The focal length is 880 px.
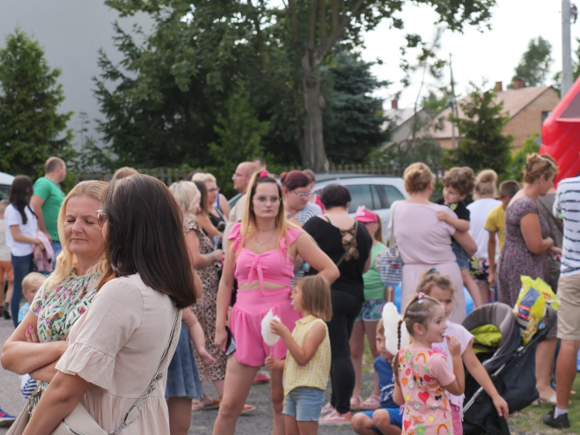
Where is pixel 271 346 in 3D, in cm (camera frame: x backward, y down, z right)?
(-522, 76, -11)

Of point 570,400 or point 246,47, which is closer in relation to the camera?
point 570,400

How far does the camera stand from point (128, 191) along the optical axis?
2.64 m

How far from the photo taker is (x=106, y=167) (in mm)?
25798

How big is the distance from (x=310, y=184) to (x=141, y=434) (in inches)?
176

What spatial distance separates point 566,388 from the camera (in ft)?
21.9

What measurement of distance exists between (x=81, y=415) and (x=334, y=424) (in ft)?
15.5

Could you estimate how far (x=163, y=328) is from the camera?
2608 millimetres

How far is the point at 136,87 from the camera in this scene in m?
24.1

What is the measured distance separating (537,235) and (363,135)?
23.8m

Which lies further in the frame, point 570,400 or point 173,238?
point 570,400

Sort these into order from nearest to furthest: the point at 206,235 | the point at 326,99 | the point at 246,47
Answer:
the point at 206,235 < the point at 246,47 < the point at 326,99

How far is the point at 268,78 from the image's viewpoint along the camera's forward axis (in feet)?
84.8

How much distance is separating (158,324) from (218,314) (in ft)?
9.69

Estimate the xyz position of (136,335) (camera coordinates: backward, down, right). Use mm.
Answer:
(-2553, 338, -436)

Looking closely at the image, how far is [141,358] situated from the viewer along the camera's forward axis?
2583 millimetres

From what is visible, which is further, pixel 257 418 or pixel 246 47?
pixel 246 47

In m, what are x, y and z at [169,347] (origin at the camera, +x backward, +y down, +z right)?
(-2.67, 0.39, -0.36)

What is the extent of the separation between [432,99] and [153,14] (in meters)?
12.2

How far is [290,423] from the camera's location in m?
5.21

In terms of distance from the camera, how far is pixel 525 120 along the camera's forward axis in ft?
227

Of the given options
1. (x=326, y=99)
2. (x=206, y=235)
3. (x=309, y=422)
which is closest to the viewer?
(x=309, y=422)

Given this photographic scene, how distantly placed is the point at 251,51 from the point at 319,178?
10481 mm
